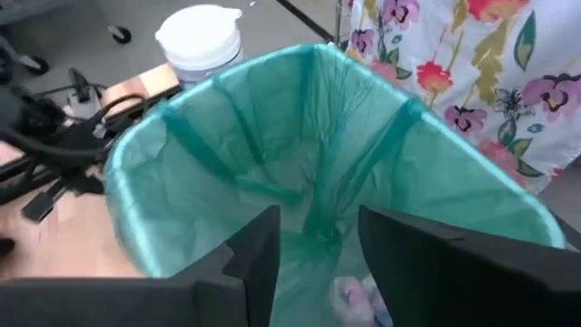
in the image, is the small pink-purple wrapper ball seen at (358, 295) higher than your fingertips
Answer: no
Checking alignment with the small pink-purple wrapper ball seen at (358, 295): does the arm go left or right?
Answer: right
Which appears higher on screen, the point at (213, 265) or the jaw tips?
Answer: the jaw tips
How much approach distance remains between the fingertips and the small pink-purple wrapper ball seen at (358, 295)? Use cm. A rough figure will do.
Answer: 11
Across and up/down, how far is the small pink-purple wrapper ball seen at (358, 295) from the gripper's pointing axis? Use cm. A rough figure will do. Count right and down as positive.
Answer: (5, 15)
